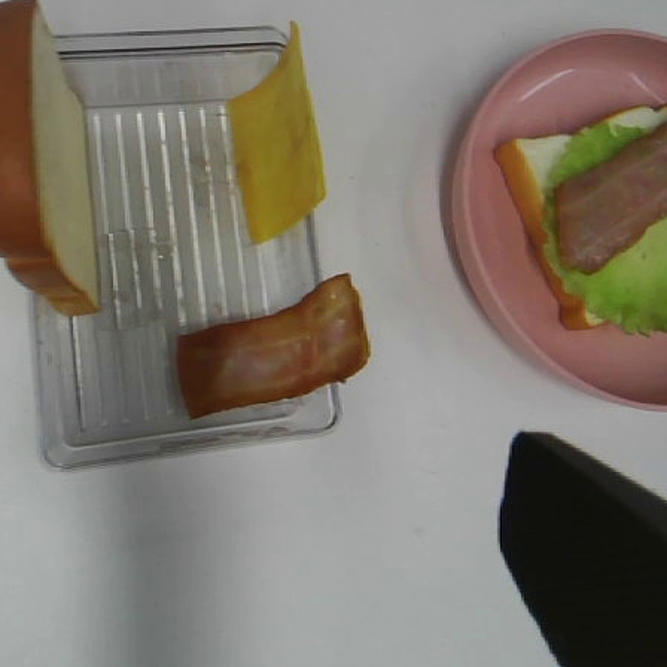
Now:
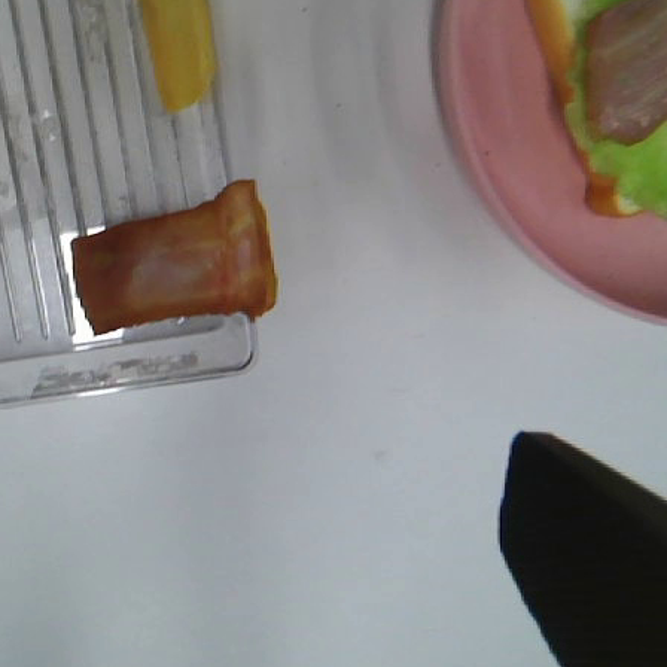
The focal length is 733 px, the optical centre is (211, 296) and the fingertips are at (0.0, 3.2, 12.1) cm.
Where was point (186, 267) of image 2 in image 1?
[267, 361]
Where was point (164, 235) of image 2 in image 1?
[250, 335]
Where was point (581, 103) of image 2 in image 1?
[554, 243]
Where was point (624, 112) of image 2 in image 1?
[584, 250]
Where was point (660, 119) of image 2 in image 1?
[608, 257]
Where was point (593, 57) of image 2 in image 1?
[560, 211]
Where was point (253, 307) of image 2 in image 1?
[343, 373]
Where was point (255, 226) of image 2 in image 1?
[349, 306]
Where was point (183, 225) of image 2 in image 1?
[265, 327]
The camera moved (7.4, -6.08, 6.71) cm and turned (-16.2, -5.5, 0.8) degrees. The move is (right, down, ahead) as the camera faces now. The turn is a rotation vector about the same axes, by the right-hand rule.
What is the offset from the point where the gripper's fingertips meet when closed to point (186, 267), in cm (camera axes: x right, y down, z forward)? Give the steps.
Match in image 1: (267, 361)
Lens distortion: small
With the camera's turn undone = (267, 361) rotated by (16.2, 5.5, -0.8) degrees = (340, 150)
Disparity in x = 340 − 186 = 154 px
Pixels from centre = 340 − 211 = 129 px
Depth = (focal length × move right − pixels from centre × move ahead) ÷ disparity = (733 × 7.4 − 129 × 6.71) ÷ 154 = (5424.2 − 865.59) ÷ 154 = 4558.61 ÷ 154 = 29.6 cm
Right of the camera = (x − centre x) × depth ÷ focal length = (186 − 211) × 29.6 ÷ 733 = -1.0 cm
Down from the camera = (y − centre y) × depth ÷ focal length = (267 − 296) × 29.6 ÷ 733 = -1.2 cm
Offset = (right, down, depth) − fingertips = (-1.0, -1.2, 29.6) − (0.0, 3.2, 12.1) = (-1.0, -4.4, 17.5) cm
Between the fingers? no
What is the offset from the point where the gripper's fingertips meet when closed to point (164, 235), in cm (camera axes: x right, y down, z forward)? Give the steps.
Match in image 1: (250, 335)
Lens distortion: small
With the camera's turn undone = (250, 335) rotated by (16.2, 5.5, -0.8) degrees = (323, 123)
Disparity in x = 323 − 164 = 159 px
Pixels from centre = 323 − 211 = 112 px
Depth = (focal length × move right − pixels from centre × move ahead) ÷ disparity = (733 × 7.4 − 112 × 6.71) ÷ 159 = (5424.2 − 751.52) ÷ 159 = 4672.68 ÷ 159 = 29.4 cm
Right of the camera = (x − centre x) × depth ÷ focal length = (164 − 211) × 29.4 ÷ 733 = -1.9 cm
Down from the camera = (y − centre y) × depth ÷ focal length = (235 − 296) × 29.4 ÷ 733 = -2.4 cm
Offset = (right, down, depth) − fingertips = (-1.9, -2.4, 29.4) − (0.0, 3.2, 12.1) = (-1.9, -5.6, 17.3) cm
Between the fingers? no
